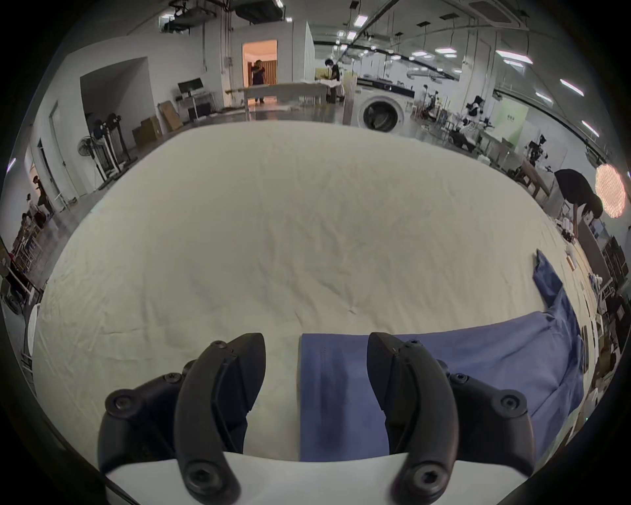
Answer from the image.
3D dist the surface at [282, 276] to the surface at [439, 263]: 19.8 centimetres
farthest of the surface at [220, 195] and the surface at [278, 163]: The surface at [278, 163]
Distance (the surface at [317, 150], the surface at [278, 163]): 11.9 centimetres
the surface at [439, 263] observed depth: 21.0 centimetres
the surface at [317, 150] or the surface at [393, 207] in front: The surface at [393, 207]
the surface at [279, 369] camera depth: 13.2 centimetres
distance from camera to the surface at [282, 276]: 18.7 centimetres
